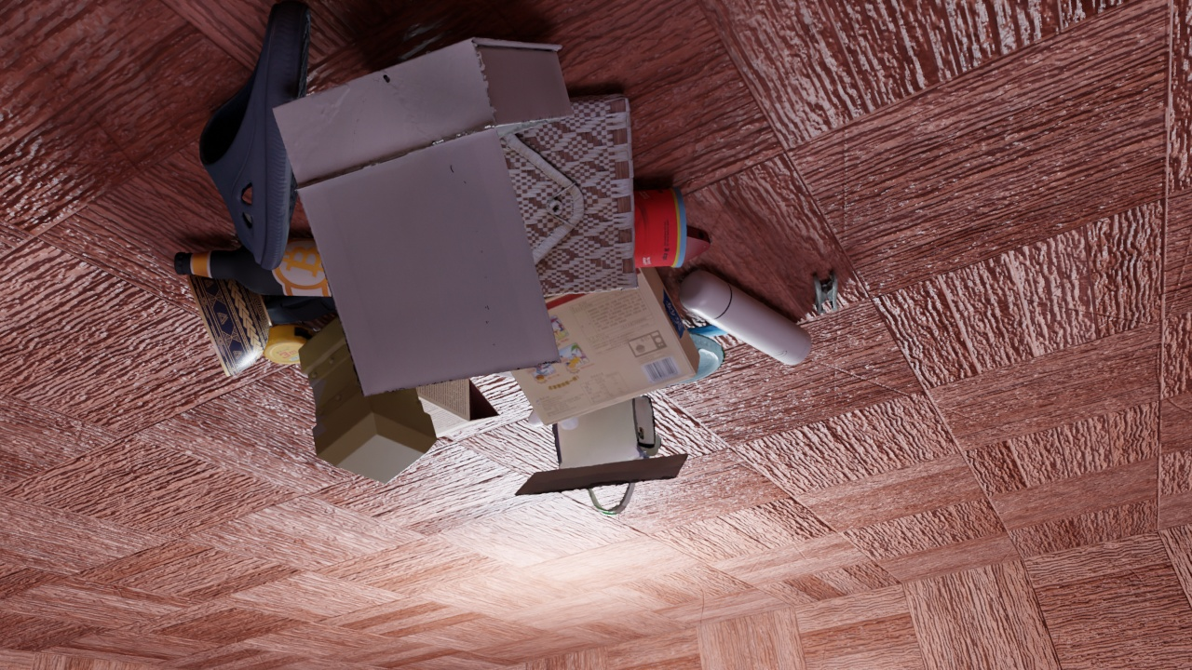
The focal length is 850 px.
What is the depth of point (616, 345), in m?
0.965
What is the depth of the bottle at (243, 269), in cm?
87.1
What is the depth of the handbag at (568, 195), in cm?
76.7
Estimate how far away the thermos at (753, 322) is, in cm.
105.5
